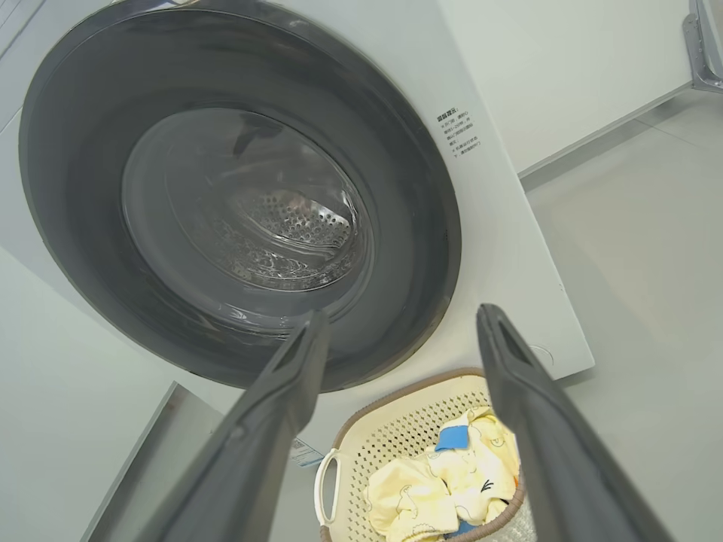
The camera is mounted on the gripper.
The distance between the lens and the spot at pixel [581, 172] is 950 millimetres.
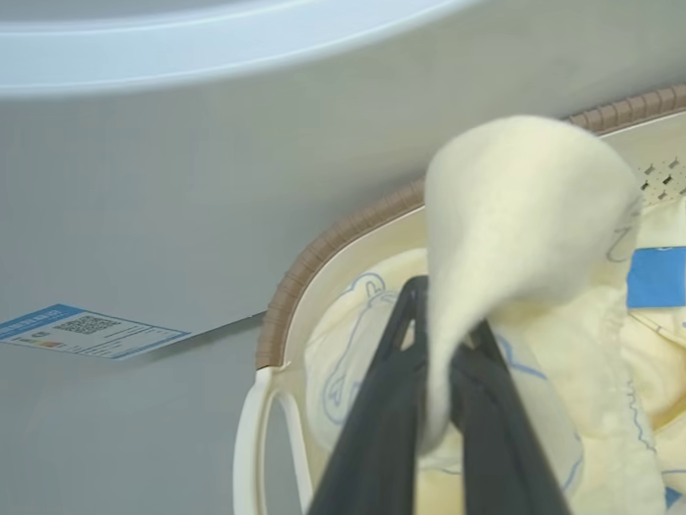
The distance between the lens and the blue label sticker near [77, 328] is 351 millimetres.
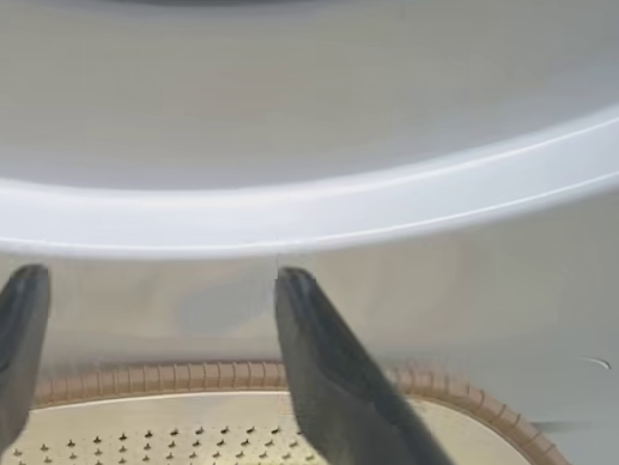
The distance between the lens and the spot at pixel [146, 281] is 191 millimetres.
